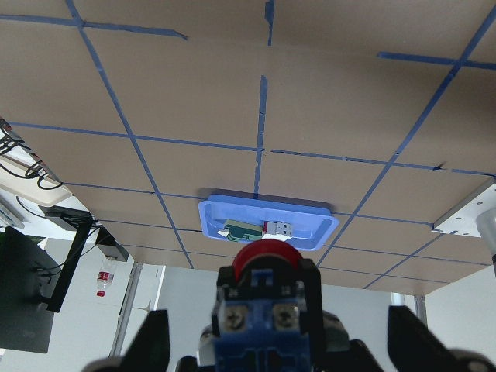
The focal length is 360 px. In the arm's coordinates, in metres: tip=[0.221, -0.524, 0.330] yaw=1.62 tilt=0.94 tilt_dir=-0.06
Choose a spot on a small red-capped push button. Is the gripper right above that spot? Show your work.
Small red-capped push button: pixel (265, 298)
Going straight down, the gripper lands at: (280, 270)
Offset right in the picture ≈ -0.005 m
Offset up in the picture ≈ 0.017 m (measured parallel to the ground, though from here the point appears below the landing spot)
Picture right, in the arm's axes = (cos(yaw), sin(yaw)) = (cos(1.62), sin(1.62)) = (-0.049, 0.999)
Picture up, in the arm's axes = (-sin(yaw), cos(yaw)) = (-0.999, -0.049)
Move = offset right × picture right + offset up × picture up = -0.005 × (-0.049, 0.999) + 0.017 × (-0.999, -0.049) = (-0.017, -0.006) m
New position = tip + move = (0.221, -0.524) + (-0.017, -0.006) = (0.204, -0.530) m
Length of the move = √((-0.017)² + (-0.006)²) = 0.018 m
Lined up (within 0.02 m)? 0.018 < 0.02, so yes
